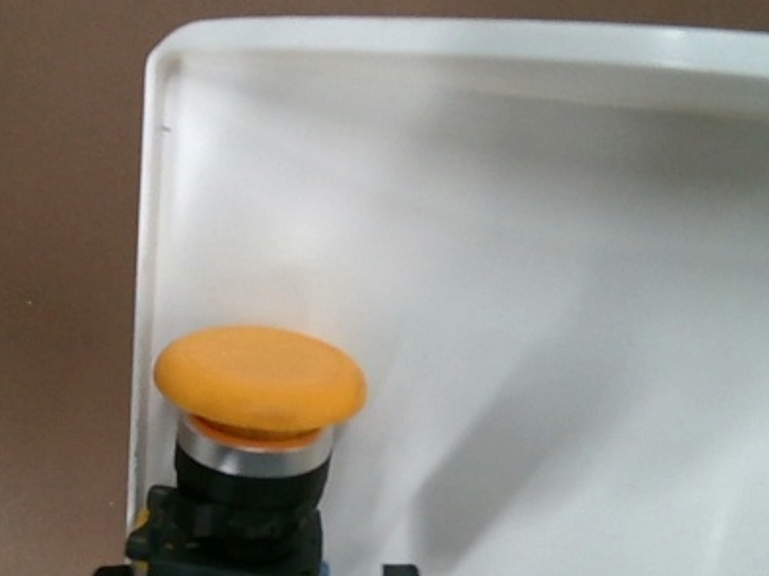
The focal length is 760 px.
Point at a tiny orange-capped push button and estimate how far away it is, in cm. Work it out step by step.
Position in the image: (265, 382)
Edge pixels: (156, 382), (365, 382)
Apparent span = 365 - 156 = 209 px
Real span ~ 3.8 cm
Distance from the camera = focal length * real span / apparent span = 760 * 3.8 / 209 = 13.8 cm
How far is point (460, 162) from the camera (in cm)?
14.4
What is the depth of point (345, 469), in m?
0.164
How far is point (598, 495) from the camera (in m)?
0.165
